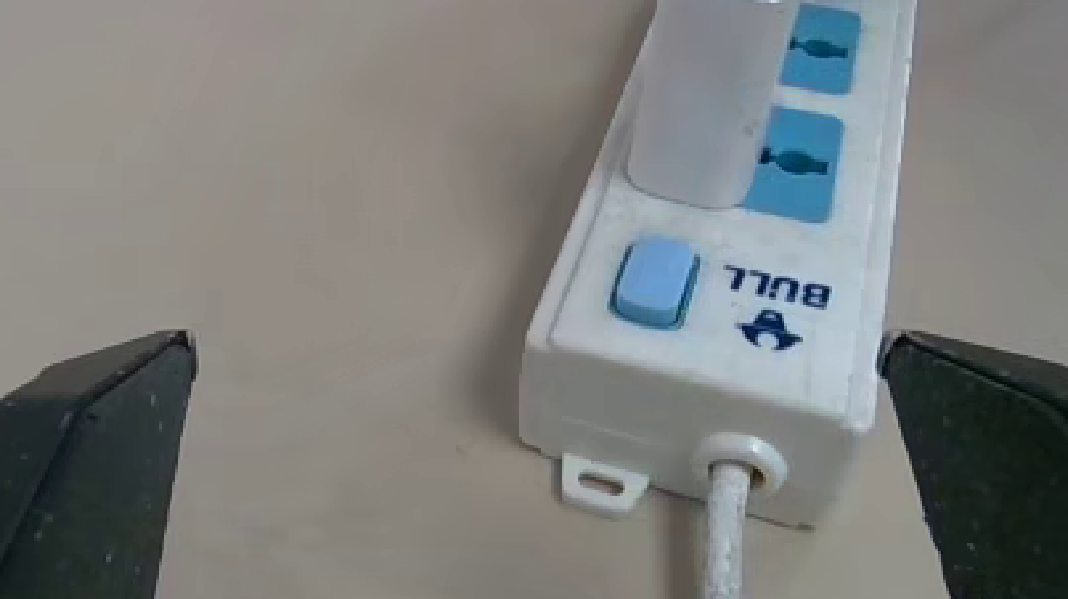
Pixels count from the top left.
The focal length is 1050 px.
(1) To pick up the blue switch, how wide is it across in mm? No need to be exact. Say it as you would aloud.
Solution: Twelve millimetres.
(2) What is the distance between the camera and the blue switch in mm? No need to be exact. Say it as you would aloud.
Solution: One hundred seventy-three millimetres.
